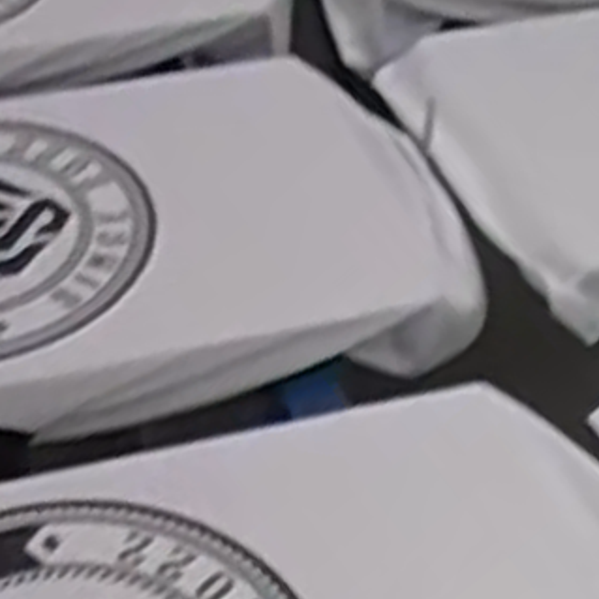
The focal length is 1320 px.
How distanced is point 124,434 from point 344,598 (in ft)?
0.822

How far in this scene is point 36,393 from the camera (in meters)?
1.052

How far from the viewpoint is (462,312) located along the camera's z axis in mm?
1148

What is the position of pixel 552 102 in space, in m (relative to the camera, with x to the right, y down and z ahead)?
(0.281, -0.218, 1.499)

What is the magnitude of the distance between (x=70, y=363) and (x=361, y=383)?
0.258m

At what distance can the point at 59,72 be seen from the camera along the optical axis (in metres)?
1.455

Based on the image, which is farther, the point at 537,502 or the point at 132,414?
the point at 132,414

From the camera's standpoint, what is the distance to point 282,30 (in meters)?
1.551

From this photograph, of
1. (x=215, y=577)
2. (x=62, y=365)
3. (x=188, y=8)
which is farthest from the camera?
(x=188, y=8)

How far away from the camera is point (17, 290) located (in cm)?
112.7

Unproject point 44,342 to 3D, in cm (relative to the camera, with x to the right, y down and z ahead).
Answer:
(-21.0, 3.6, 107.6)

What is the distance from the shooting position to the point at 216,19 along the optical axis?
150.4cm

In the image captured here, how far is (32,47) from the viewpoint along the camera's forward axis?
1.462m

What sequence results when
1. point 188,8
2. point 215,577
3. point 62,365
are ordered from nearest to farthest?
point 215,577, point 62,365, point 188,8

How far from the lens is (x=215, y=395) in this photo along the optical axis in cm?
109.4

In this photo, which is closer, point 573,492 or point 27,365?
point 573,492

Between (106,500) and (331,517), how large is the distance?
162 millimetres

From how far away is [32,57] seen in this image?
4.787ft

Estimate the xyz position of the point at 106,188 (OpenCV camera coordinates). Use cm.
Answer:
(-17.9, -10.2, 122.5)

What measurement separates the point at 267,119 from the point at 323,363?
1.101ft

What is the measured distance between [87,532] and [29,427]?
167 mm

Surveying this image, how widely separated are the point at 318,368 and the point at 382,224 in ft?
0.721
